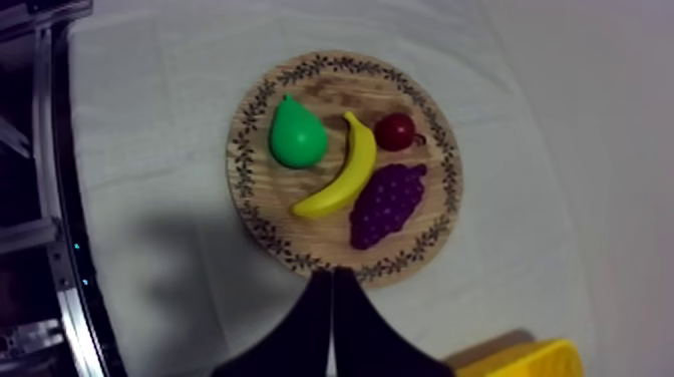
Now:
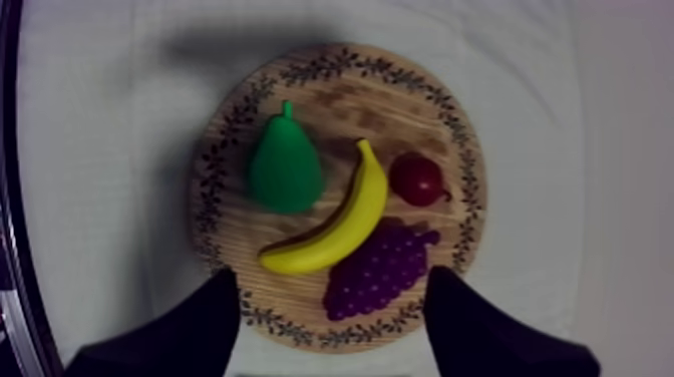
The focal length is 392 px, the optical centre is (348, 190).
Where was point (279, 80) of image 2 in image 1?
[277, 82]
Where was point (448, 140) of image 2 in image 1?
[411, 104]
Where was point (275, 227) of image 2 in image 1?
[298, 187]
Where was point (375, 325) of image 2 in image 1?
[400, 256]
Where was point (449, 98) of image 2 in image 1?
[401, 74]
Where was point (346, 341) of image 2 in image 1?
[379, 274]
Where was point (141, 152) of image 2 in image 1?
[184, 148]
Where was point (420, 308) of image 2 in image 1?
[432, 236]
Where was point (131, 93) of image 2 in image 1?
[170, 108]
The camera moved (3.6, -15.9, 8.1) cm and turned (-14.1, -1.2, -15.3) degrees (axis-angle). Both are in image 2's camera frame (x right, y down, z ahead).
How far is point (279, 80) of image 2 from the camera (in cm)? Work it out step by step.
Same point in image 1: (277, 82)
Lens distortion: small
Corrected for the turn = (277, 82) rotated by (14.1, 1.2, 15.3) degrees = (326, -46)
Shift in y = -46 - 80 = -126 px
Pixels from centre = -46 - 190 = -236 px
Depth = (focal length * move down - pixels from centre * move ahead) / shift = (392 * (-15.9) - (-236) * 8.1) / (-126) = (-6232.8 - (-1911.6)) / (-126) = -4321.2 / (-126) = 34.3 cm
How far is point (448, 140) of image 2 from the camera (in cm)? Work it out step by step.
Same point in image 1: (411, 104)
Lens distortion: small
Corrected for the turn = (411, 104) rotated by (14.1, 1.2, 15.3) degrees = (461, 19)
Shift in y = 19 - 140 = -121 px
Pixels from centre = 19 - 190 = -171 px
Depth = (focal length * move down - pixels from centre * move ahead) / shift = (392 * (-15.9) - (-171) * 8.1) / (-121) = (-6232.8 - (-1385.1)) / (-121) = -4847.7 / (-121) = 40.1 cm
